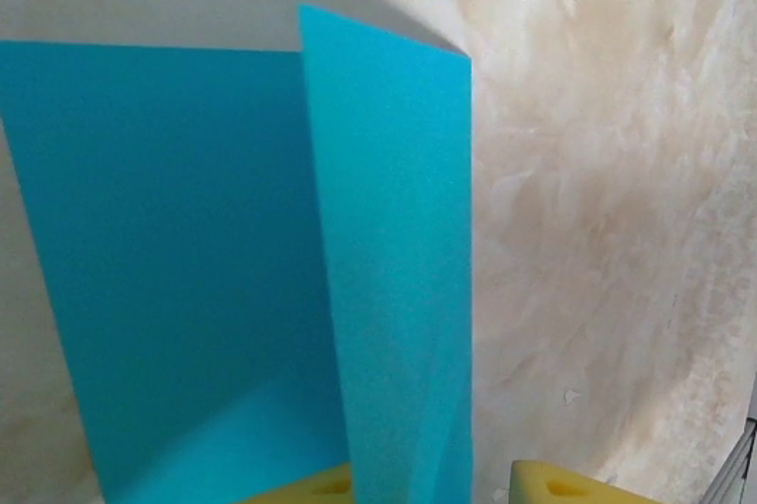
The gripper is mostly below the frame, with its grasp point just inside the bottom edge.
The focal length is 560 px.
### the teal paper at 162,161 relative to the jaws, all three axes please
4.5 centimeters to the left, 5.1 centimeters up and 1.6 centimeters forward

